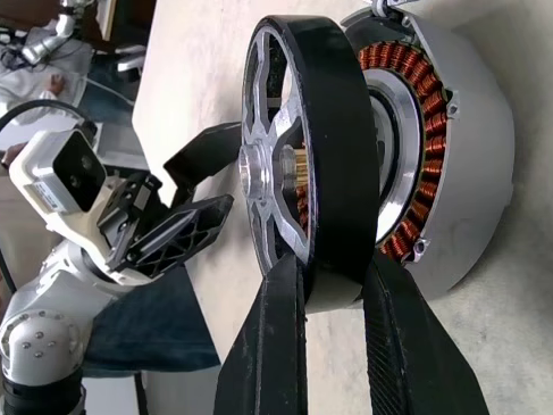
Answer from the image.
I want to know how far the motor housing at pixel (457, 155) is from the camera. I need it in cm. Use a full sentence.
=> Measured from the camera, the motor housing at pixel (457, 155) is 11.4 centimeters away.
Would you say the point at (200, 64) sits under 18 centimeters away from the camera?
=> no
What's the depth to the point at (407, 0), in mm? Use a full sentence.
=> The depth of the point at (407, 0) is 119 millimeters.
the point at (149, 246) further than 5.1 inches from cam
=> yes
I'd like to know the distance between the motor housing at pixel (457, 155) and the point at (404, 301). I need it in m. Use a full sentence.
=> The point at (404, 301) lies at a distance from the motor housing at pixel (457, 155) of about 0.053 meters.
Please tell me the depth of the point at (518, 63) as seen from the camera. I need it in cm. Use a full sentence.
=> The camera sees the point at (518, 63) at a depth of 13.0 centimeters.
